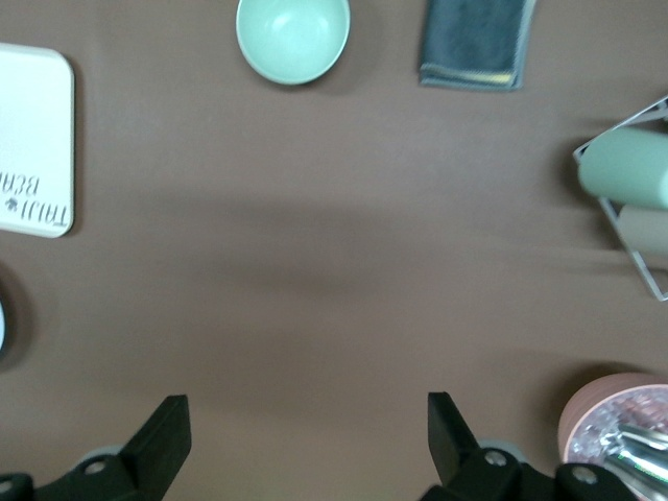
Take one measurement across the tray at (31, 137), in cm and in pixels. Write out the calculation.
Physical size: about 27.4 cm
Edges: (38, 47), (38, 236)
Apparent size = 236 - 47 = 189 px
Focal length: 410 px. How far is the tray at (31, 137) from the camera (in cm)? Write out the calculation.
Depth = focal length * physical size / apparent size = 410 * 27.4 / 189 = 59.4 cm
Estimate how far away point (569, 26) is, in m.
0.479
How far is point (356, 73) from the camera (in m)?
0.522
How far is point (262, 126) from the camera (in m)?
0.551
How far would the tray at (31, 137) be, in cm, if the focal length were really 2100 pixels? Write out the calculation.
Depth = focal length * physical size / apparent size = 2100 * 27.4 / 189 = 304.4 cm
